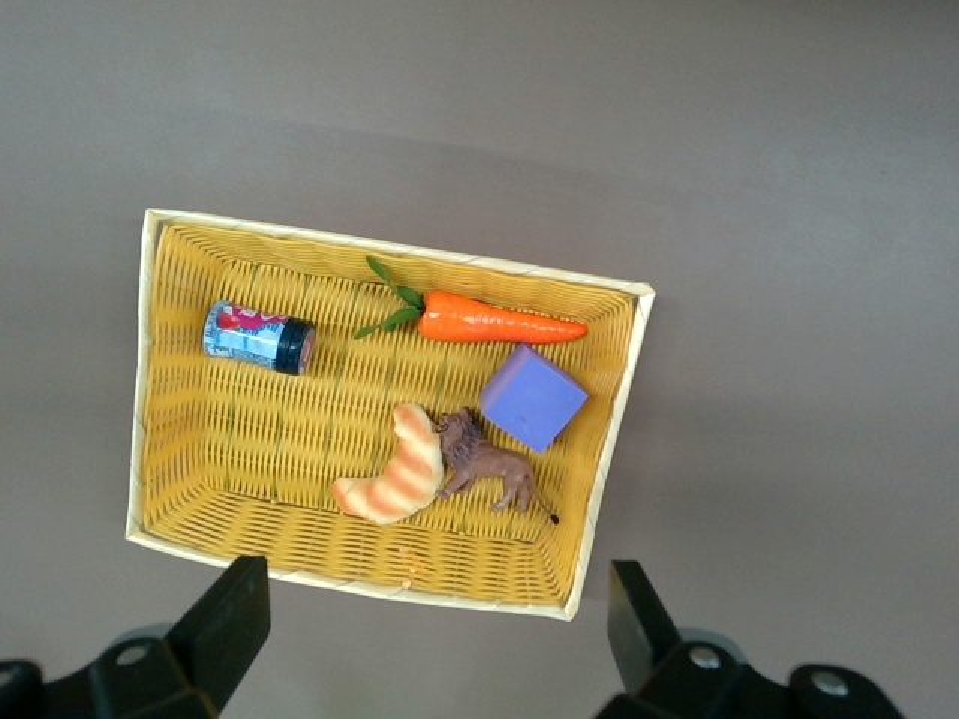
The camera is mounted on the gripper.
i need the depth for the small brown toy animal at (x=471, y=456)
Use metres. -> Somewhere near 0.499 m.
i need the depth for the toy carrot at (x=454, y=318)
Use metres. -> Somewhere near 0.473 m.
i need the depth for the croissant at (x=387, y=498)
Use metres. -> Somewhere near 0.500 m.
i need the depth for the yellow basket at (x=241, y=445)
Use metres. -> Somewhere near 0.528 m.
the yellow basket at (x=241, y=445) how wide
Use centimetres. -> Somewhere near 38.2 cm.
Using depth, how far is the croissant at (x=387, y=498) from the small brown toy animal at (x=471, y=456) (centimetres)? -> That's roughly 8.1 cm.
